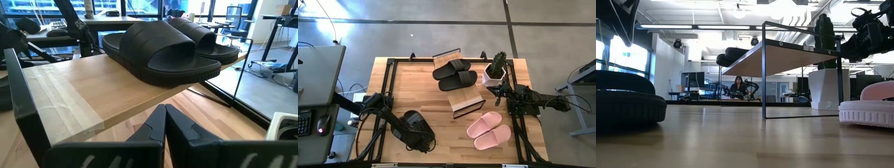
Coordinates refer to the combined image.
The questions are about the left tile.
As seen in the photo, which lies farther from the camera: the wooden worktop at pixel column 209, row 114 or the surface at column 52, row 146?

the wooden worktop at pixel column 209, row 114

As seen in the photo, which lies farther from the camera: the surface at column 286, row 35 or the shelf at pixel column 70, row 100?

the surface at column 286, row 35

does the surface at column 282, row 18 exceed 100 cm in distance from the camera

yes

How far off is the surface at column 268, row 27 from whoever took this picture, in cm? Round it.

403 cm

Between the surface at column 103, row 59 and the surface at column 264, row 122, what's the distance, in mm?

379 mm

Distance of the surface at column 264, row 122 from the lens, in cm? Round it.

34 cm

